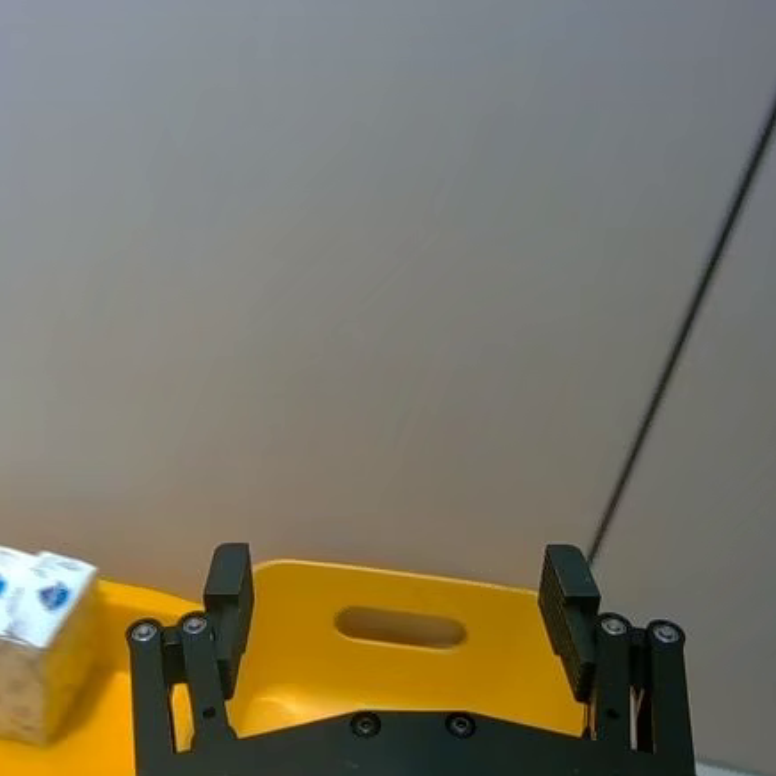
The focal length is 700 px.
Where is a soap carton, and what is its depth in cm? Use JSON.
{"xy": [38, 641], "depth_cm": 35.8}
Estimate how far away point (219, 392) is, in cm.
36.7
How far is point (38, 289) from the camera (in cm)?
35.0
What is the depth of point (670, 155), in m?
0.266
